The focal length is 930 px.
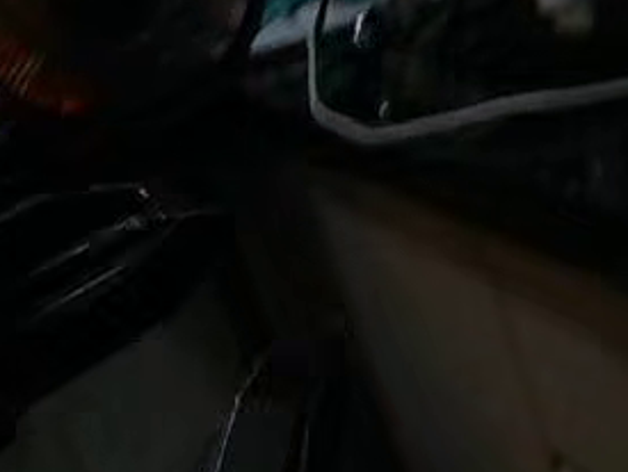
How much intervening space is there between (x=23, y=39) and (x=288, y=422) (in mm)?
866

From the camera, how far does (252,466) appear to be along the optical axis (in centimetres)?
8.1

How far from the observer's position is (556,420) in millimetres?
583

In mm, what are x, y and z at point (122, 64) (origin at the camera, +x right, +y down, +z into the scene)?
(-173, -159, 892)

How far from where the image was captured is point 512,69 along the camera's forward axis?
61.8 cm

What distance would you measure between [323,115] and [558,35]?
18.9cm

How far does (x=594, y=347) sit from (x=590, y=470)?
0.125m

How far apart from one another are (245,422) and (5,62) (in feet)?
2.834

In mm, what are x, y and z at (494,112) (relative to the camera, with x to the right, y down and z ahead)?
(98, -67, 492)

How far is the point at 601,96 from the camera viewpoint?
0.461 m

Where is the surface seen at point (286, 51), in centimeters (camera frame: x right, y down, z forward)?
(-2.5, -19.0, 96.0)

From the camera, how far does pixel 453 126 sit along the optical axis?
51.8cm

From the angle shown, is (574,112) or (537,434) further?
(537,434)

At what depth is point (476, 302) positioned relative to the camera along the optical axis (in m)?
0.619

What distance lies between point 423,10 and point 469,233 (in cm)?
36.3

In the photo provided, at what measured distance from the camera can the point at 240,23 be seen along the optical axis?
88.9 centimetres

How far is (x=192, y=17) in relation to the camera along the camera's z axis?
0.892m

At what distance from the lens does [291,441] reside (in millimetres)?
83

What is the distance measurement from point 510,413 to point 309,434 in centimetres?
60.9
